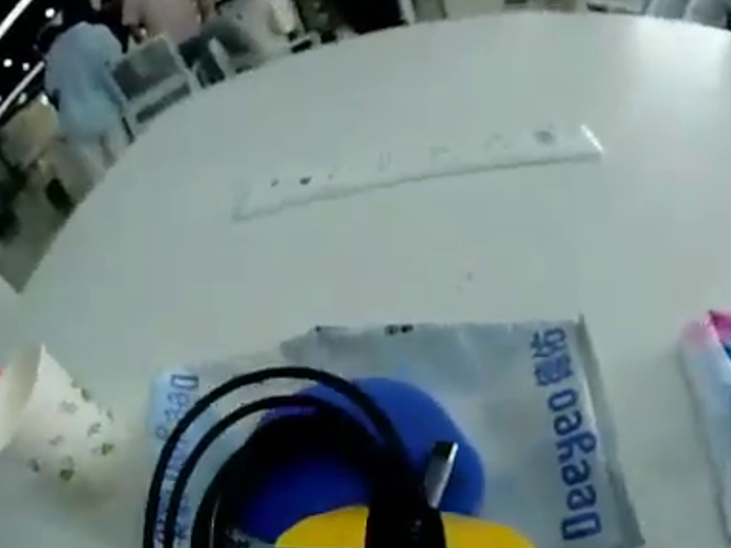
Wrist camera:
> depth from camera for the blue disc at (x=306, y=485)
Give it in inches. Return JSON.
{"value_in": 5.6}
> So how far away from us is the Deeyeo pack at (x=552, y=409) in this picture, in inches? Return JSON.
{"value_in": 5.3}
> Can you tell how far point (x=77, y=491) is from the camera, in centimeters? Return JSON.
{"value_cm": 18.7}
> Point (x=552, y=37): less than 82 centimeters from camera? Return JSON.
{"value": true}
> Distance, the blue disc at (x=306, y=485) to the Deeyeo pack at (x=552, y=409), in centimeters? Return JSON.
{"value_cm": 10.1}
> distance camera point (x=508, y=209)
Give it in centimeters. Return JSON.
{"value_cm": 23.9}
